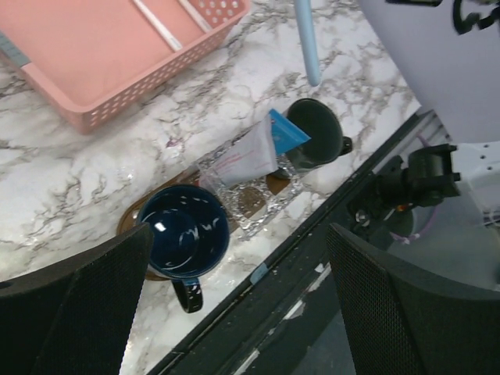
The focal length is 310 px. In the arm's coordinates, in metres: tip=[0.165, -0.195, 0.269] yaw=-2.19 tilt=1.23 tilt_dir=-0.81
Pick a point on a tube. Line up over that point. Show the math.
Tube: at (266, 144)
Spot straight below the gripper: (147, 264)
Gap right in the picture ≈ 0.059 m
Gap up in the picture ≈ 0.090 m
Picture right, in the arm's axes = (cos(yaw), sin(yaw)) = (cos(-2.19), sin(-2.19)) = (-0.580, -0.814)
Picture up, in the arm's axes = (-sin(yaw), cos(yaw)) = (0.814, -0.580)
Move = gap right × picture right + gap up × picture up = 0.059 × (-0.580, -0.814) + 0.090 × (0.814, -0.580) = (0.039, -0.100) m
Target = tip + move = (0.165, -0.195) + (0.039, -0.100) = (0.204, -0.295) m
Distance to move = √(0.039² + (-0.100)²) = 0.107 m
Already lined up (within 0.02 m)? 0.107 ≥ 0.02, so no
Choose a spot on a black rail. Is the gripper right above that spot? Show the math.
Black rail: at (313, 258)
Spot straight below the gripper: (147, 264)
Gap right in the picture ≈ 0.252 m
Gap up in the picture ≈ 0.017 m
Picture right, in the arm's axes = (cos(yaw), sin(yaw)) = (cos(-2.19), sin(-2.19)) = (-0.580, -0.814)
Picture up, in the arm's axes = (-sin(yaw), cos(yaw)) = (0.814, -0.580)
Move = gap right × picture right + gap up × picture up = 0.252 × (-0.580, -0.814) + 0.017 × (0.814, -0.580) = (-0.132, -0.215) m
Target = tip + move = (0.165, -0.195) + (-0.132, -0.215) = (0.033, -0.410) m
Distance to move = √((-0.132)² + (-0.215)²) = 0.252 m
Lined up (within 0.02 m)? 0.252 ≥ 0.02, so no
